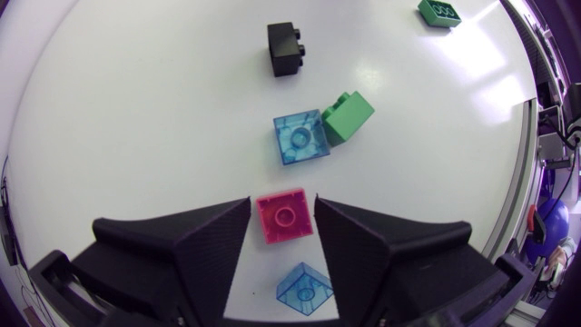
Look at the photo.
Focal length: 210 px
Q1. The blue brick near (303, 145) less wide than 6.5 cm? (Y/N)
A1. Y

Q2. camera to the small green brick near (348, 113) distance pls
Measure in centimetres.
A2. 13 cm

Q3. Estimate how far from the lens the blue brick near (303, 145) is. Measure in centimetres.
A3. 13 cm

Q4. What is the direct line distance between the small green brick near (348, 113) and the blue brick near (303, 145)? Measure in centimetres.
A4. 4 cm

